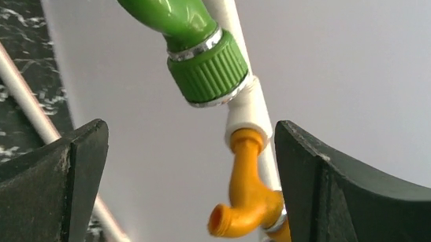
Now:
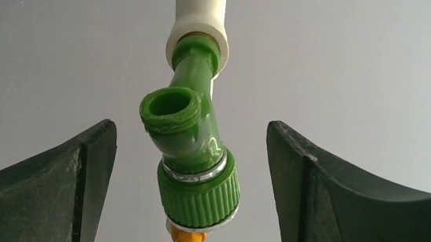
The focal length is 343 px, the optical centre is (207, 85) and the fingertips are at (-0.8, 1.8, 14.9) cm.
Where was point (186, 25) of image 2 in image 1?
out of view
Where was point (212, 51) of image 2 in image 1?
out of view
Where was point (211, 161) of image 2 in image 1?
[202, 35]
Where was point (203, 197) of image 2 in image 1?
[202, 68]
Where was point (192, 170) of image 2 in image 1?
[187, 45]
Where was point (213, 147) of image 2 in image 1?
[198, 23]
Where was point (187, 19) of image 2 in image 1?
out of view
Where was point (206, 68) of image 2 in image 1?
out of view
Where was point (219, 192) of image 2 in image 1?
[217, 64]
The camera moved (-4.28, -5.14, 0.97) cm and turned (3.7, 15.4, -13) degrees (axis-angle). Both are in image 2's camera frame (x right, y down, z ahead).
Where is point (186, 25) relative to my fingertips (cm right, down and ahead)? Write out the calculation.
Match in image 1: out of view, so can't triangulate
Depth by eye ≈ 19.9 cm
Right of the camera = (x - centre x) × depth / focal length = (186 - 207) × 19.9 / 343 = -1.2 cm
Down from the camera = (y - centre y) × depth / focal length = (25 - 85) × 19.9 / 343 = -3.5 cm
From the fingertips = (right, down, depth) - fingertips = (-1.2, -3.5, 19.9) - (-0.8, 1.8, 14.9) = (-0.4, -5.3, 5.0) cm
Would closing now pinch that exact spot? no
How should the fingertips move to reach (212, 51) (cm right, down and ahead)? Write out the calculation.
Match in image 1: out of view, so can't triangulate
Depth by eye ≈ 18.7 cm
Right of the camera = (x - centre x) × depth / focal length = (212 - 207) × 18.7 / 343 = 0.3 cm
Down from the camera = (y - centre y) × depth / focal length = (51 - 85) × 18.7 / 343 = -1.9 cm
From the fingertips = (right, down, depth) - fingertips = (0.3, -1.9, 18.7) - (-0.8, 1.8, 14.9) = (1.1, -3.7, 3.8) cm
Would closing now pinch that exact spot? no
